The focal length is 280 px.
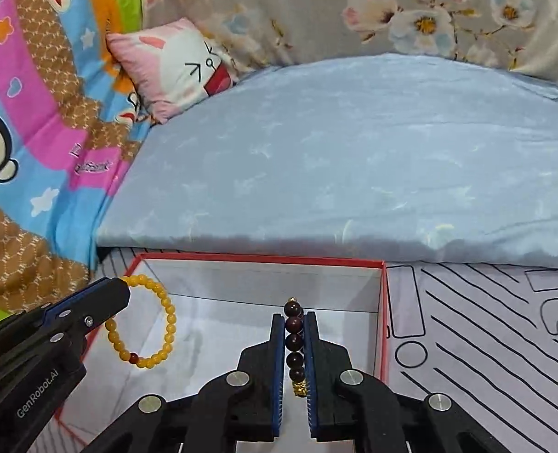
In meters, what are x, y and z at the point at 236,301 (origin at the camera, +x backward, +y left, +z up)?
(-0.263, 0.041, -0.071)

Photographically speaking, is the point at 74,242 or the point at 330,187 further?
the point at 74,242

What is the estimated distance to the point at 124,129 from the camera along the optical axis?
1.817 ft

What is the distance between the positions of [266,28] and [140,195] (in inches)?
28.98

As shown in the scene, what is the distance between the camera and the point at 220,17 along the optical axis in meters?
0.773

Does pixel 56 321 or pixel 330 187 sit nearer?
pixel 56 321

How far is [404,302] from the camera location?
22.4cm

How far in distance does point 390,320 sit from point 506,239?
14.2cm

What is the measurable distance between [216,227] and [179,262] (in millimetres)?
71

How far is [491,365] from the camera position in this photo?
0.512 feet

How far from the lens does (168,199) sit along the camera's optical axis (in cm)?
37.8

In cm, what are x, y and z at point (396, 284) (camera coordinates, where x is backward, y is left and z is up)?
(-24.0, -10.7, -5.2)

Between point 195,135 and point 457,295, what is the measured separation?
0.539 metres

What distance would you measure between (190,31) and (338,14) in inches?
18.90

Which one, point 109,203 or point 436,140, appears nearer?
point 436,140

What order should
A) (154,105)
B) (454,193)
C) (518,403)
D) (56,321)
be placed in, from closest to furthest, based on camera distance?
(56,321)
(518,403)
(454,193)
(154,105)

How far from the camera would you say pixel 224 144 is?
475 millimetres

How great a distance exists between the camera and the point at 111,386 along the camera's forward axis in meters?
0.198

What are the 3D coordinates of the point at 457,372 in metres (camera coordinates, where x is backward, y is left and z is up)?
(-0.163, -0.134, -0.108)

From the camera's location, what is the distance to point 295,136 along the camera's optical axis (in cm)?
44.2

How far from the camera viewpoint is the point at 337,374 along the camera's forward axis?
71 millimetres

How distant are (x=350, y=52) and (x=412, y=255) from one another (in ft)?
2.722

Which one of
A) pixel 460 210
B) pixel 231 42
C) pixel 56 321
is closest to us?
pixel 56 321
